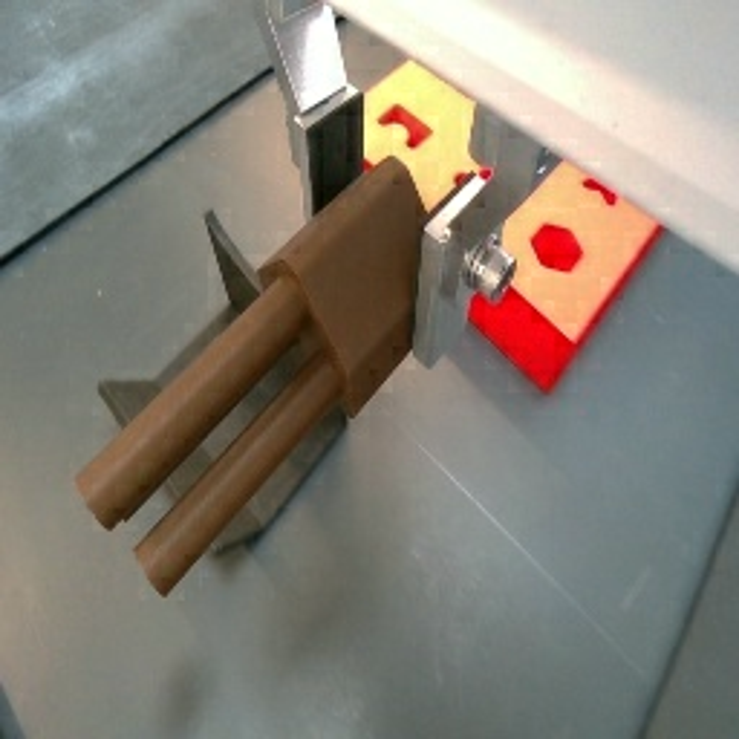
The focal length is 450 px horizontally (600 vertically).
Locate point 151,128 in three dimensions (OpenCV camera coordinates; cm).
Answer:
(-19.7, -17.0, 42.0)

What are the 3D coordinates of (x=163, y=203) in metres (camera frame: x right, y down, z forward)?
(-0.178, -0.112, 0.402)

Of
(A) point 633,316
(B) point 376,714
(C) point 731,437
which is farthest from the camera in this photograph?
(A) point 633,316

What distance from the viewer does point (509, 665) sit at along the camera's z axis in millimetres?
248

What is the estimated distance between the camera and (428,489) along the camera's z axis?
29.0cm

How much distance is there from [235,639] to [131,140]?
34.6cm

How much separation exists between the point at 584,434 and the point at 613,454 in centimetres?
2.0

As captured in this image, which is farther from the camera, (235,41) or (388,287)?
(235,41)

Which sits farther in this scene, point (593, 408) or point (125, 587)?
point (593, 408)

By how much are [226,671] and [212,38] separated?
1.411 ft

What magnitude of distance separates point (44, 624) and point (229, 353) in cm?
24.5

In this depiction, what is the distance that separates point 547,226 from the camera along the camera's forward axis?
0.315 m

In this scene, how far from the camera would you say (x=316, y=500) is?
288mm

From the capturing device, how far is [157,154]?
1.409ft

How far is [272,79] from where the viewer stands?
1.566 feet

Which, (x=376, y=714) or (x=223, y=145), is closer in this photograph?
(x=376, y=714)

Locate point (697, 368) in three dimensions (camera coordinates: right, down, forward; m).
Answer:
(0.245, -0.001, 0.324)

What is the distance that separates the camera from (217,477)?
112 mm

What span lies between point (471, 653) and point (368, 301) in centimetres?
19.6

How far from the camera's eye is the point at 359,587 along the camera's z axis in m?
0.267

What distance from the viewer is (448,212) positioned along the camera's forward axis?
108 mm

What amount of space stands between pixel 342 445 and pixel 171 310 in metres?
0.162

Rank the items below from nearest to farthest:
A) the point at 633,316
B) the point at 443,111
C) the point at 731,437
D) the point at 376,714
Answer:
1. the point at 376,714
2. the point at 731,437
3. the point at 633,316
4. the point at 443,111
